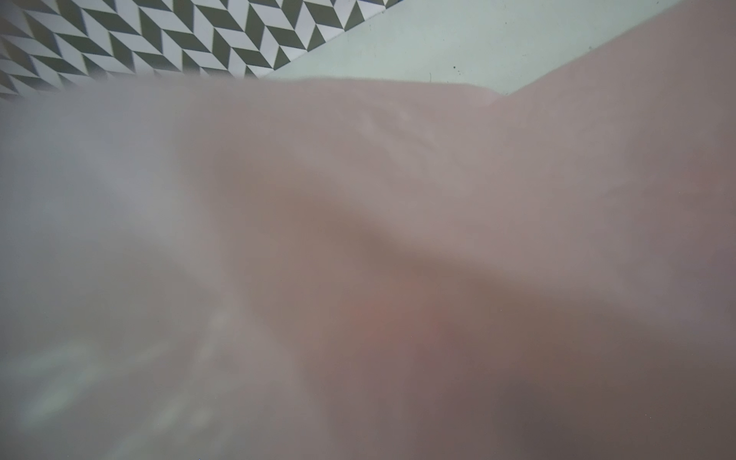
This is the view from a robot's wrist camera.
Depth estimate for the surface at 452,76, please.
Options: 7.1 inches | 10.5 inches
7.1 inches
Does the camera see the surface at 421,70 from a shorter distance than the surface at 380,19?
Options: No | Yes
Yes
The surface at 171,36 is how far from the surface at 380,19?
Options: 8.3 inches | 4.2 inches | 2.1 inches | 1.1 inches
8.3 inches
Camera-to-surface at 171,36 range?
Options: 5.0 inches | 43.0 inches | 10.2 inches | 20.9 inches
10.2 inches
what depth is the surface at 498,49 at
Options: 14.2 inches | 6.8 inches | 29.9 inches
6.8 inches
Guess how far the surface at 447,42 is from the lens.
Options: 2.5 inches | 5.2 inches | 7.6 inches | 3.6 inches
7.6 inches
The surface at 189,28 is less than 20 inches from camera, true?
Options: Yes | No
Yes
